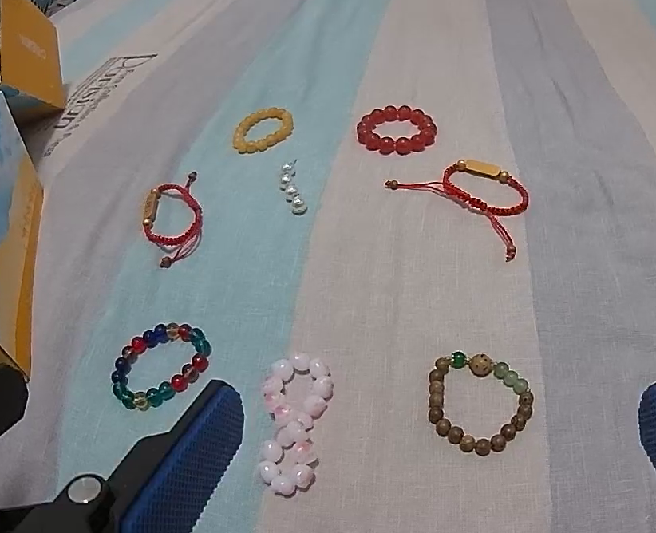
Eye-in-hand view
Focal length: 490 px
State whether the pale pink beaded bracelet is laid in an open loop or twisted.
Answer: Twisted into a figure eight
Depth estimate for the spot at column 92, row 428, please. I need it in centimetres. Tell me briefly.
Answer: Maybe 27.2 cm.
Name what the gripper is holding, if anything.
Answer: It isn't holding anything
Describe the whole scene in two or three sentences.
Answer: Several bracelets, most of them beaded and two made of red cord, are spread out on a striped cloth in pale blue, grey and off-white. A short string of white pearl-like beads lies among them, and yellow-orange boxes stand at the left edge. Parts of a gripper with blue textured pads show at the bottom and right.
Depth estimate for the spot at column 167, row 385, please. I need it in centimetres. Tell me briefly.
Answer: About 28.3 cm from the camera.
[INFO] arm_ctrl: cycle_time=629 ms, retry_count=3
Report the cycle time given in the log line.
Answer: The cycle time is 629 ms.
